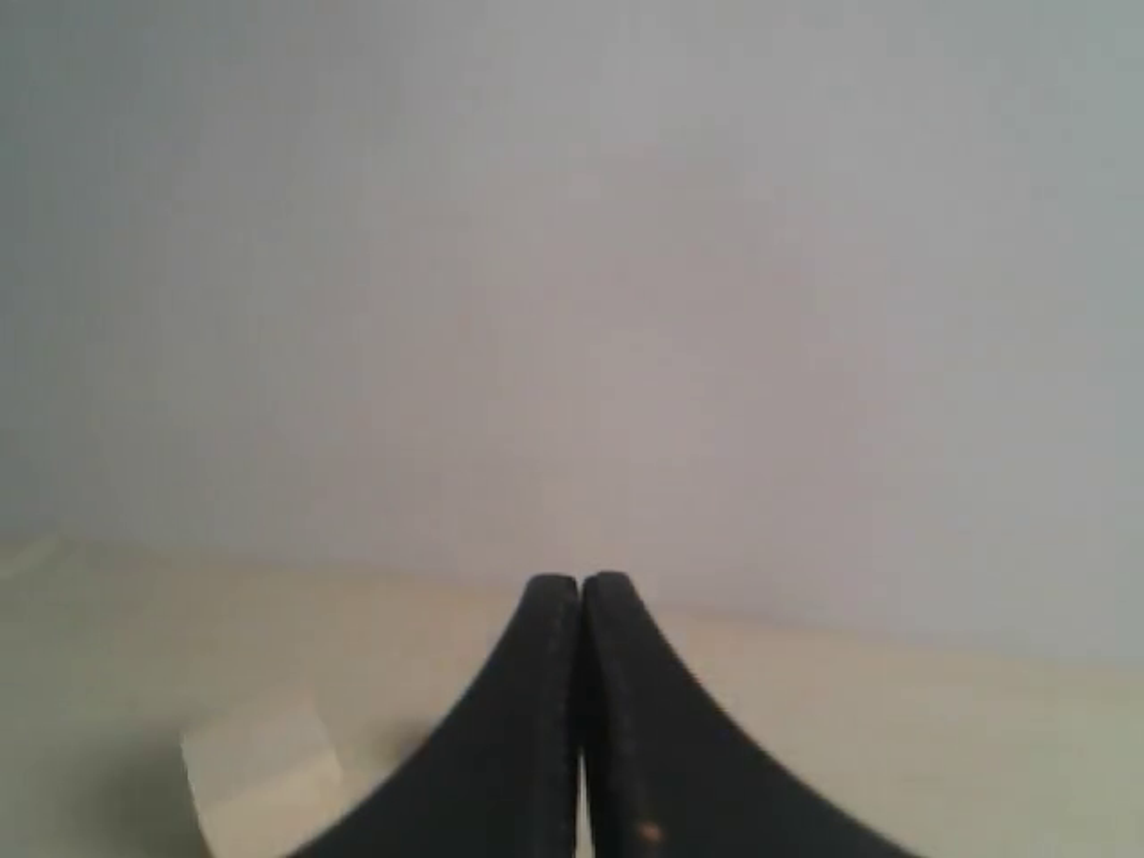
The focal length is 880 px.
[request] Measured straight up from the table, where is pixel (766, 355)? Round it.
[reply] Pixel (766, 355) is 0.23 metres above the table.
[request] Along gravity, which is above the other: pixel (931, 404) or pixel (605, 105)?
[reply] Of pixel (931, 404) and pixel (605, 105), pixel (605, 105) is higher.
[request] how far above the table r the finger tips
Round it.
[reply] To bring its tips level with the table, the hand must descend 0.37 metres.
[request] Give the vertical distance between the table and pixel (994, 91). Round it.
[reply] Pixel (994, 91) is 0.39 metres above the table.
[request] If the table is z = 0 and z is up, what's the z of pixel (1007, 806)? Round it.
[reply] Relative to the table, the height of pixel (1007, 806) is 0.00 metres.
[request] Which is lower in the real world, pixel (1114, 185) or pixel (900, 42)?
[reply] Of pixel (1114, 185) and pixel (900, 42), pixel (1114, 185) is lower.
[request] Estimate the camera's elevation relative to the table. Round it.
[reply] The camera is 0.45 metres above the table.
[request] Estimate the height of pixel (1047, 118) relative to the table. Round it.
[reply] Relative to the table, the height of pixel (1047, 118) is 0.38 metres.
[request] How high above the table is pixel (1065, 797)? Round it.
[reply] Relative to the table, the height of pixel (1065, 797) is 0.00 metres.
